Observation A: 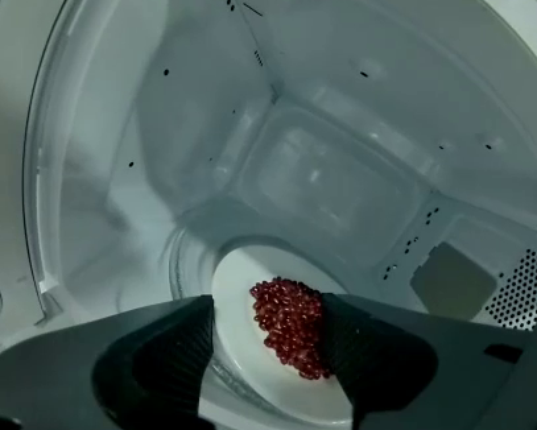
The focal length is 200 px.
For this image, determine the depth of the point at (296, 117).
Roughly 25.0cm from the viewpoint.
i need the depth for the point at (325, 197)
27.6cm.
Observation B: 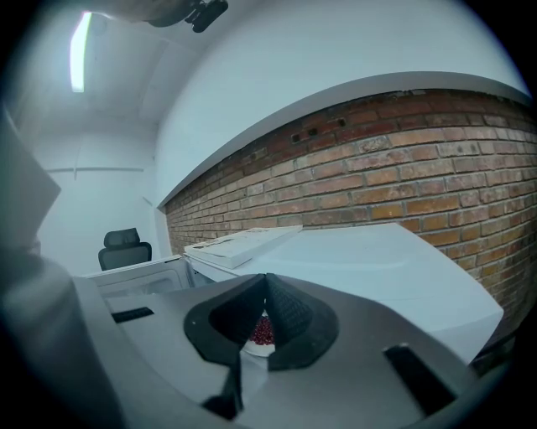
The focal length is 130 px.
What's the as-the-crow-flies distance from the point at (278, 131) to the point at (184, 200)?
My estimate is 119.5cm.
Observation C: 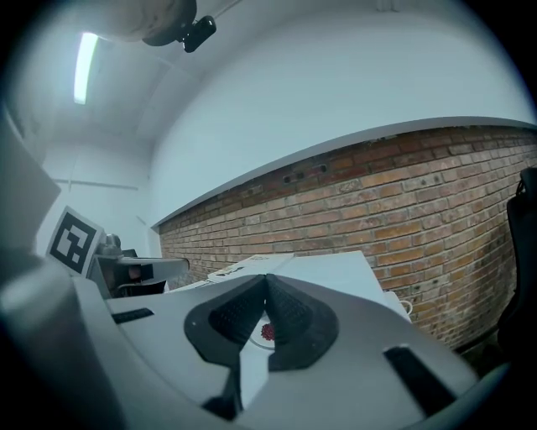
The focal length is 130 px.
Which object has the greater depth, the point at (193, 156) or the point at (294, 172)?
The point at (193, 156) is further away.
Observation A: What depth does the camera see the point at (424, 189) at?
Looks like 24.2cm.
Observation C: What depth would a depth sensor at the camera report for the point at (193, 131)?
Maybe 85.3cm.
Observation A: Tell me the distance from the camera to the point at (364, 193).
Roughly 26.4cm from the viewpoint.
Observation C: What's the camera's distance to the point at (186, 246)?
About 121.0cm from the camera.
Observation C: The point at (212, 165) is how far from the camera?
It's 72.7cm away.
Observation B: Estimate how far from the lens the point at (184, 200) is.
I'd estimate 121.3cm.
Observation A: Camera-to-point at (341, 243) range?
Around 29.0cm.
